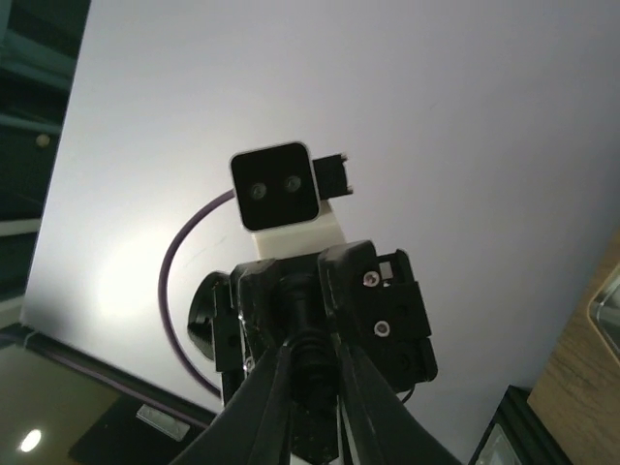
Query: I need to know which is nearer the camera, point (90, 57) or point (241, 201).
Result: Point (241, 201).
Query: how far away is point (518, 379) from the camera in this shot
Result: 63.4 cm.
Query: In three-dimensional space, how far apart are point (241, 201) and point (341, 48)?
Result: 51.4 cm.
Query: For this image, determine the depth of point (262, 127).
Result: 65.3 cm.
